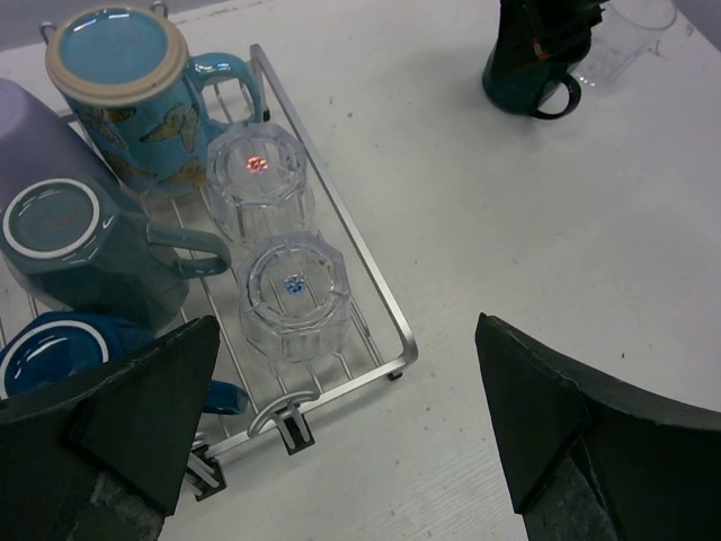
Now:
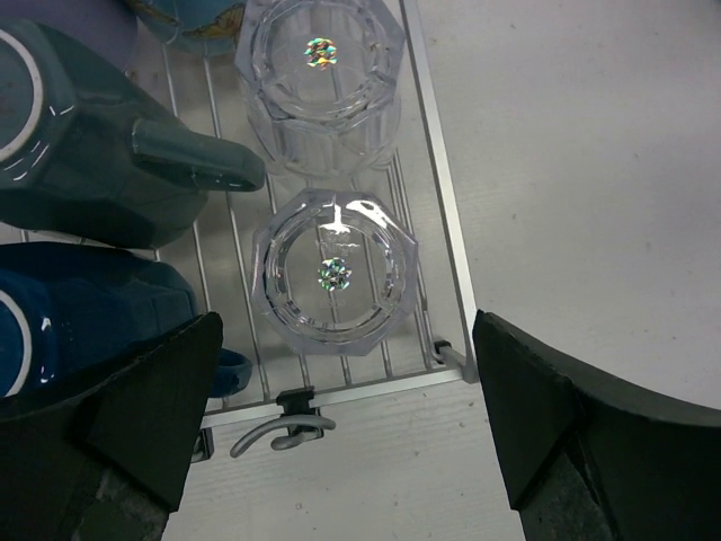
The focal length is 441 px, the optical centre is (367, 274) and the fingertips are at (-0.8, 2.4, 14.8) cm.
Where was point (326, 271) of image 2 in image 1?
[289, 283]
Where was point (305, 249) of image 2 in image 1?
[272, 275]
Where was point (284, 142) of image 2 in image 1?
[241, 223]
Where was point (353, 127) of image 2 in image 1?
[285, 201]
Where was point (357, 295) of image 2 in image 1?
[313, 295]
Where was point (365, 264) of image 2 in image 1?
[314, 275]
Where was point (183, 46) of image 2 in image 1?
[154, 195]
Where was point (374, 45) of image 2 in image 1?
[288, 157]
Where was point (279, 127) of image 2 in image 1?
[239, 210]
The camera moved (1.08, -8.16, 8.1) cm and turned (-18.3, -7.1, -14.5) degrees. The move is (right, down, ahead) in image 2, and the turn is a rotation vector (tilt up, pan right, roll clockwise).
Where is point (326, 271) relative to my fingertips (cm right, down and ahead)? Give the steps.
Same point in image 1: (289, 283)
Lens distortion: small
Corrected for the turn = (289, 283) rotated by (18.3, 7.1, 14.5) degrees = (360, 126)
Shift in y = 126 − 271 = -145 px
Pixels from centre = 126 − 274 = -148 px
Depth = (focal length × move down − pixels from centre × move ahead) ÷ shift = (441 × (-8.16) − (-148) × 8.1) ÷ (-145) = (-3598.56 − (-1198.8)) ÷ (-145) = -2399.76 ÷ (-145) = 16.6 cm
Right of the camera = (x − centre x) × depth ÷ focal length = (326 − 367) × 16.6 ÷ 441 = -1.5 cm
Down from the camera = (y − centre y) × depth ÷ focal length = (271 − 274) × 16.6 ÷ 441 = -0.1 cm
From the fingertips = (right, down, depth) − fingertips = (-1.5, -0.1, 16.6) − (-0.8, 2.4, 14.8) = (-0.7, -2.5, 1.8) cm
Is that point where the fingertips would close? no
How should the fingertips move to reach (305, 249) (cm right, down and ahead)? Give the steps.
Same point in image 1: (272, 275)
Lens distortion: small
Corrected for the turn = (272, 275) rotated by (18.3, 7.1, 14.5) degrees = (345, 114)
Shift in y = 114 − 249 = -135 px
Pixels from centre = 114 − 274 = -160 px
Depth = (focal length × move down − pixels from centre × move ahead) ÷ shift = (441 × (-8.16) − (-160) × 8.1) ÷ (-135) = (-3598.56 − (-1296)) ÷ (-135) = -2302.56 ÷ (-135) = 17.1 cm
Right of the camera = (x − centre x) × depth ÷ focal length = (305 − 367) × 17.1 ÷ 441 = -2.4 cm
Down from the camera = (y − centre y) × depth ÷ focal length = (249 − 274) × 17.1 ÷ 441 = -1.0 cm
From the fingertips = (right, down, depth) − fingertips = (-2.4, -1.0, 17.1) − (-0.8, 2.4, 14.8) = (-1.6, -3.4, 2.3) cm
Is that point where the fingertips would close? no
